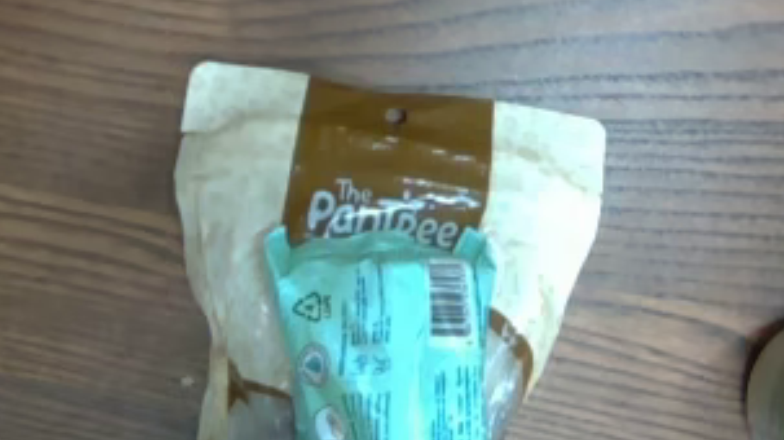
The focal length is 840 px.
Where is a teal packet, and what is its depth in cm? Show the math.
Location: (381, 296)
Endpoints: (292, 408), (486, 403)
Size in pixels = √((486 − 292)² + (408 − 403)²) = 194 px
True size ≈ 6.2 cm
Distance = focal length × true size / size in pixels = 840 × 6.2 / 194 = 26.8 cm
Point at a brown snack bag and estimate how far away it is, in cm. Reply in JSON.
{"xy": [324, 159], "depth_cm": 29.2}
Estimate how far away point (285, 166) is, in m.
0.291
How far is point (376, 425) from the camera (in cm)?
26.1
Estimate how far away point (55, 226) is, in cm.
31.7
